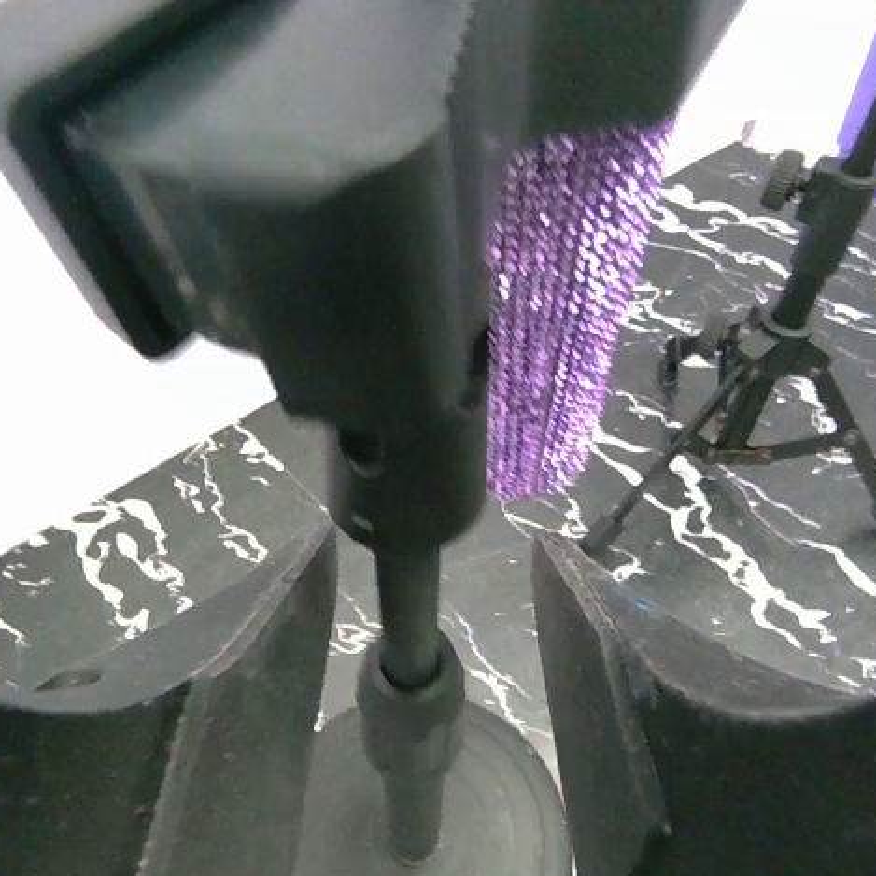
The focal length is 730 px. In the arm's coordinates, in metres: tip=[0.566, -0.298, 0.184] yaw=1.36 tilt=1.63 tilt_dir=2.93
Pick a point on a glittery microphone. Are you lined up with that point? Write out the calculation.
Glittery microphone: at (578, 281)
Spot straight below the gripper: (429, 809)
Offset right in the image ~ 0.021 m
Offset up in the image ~ 0.004 m
Image right, in the arm's axes = (cos(yaw), sin(yaw)) = (cos(1.36), sin(1.36)) = (0.209, 0.978)
Image up, in the arm's axes = (-sin(yaw), cos(yaw)) = (-0.978, 0.209)
Move = offset right * image right + offset up * image up = 0.021 * (0.209, 0.978) + 0.004 * (-0.978, 0.209) = (0.000, 0.021) m
Target = tip + move = (0.566, -0.298) + (0.000, 0.021) = (0.566, -0.277) m
Length of the move = sqrt(0.000**2 + 0.021**2) = 0.021 m
Lined up (within 0.02 m)? 0.021 >= 0.02, so no
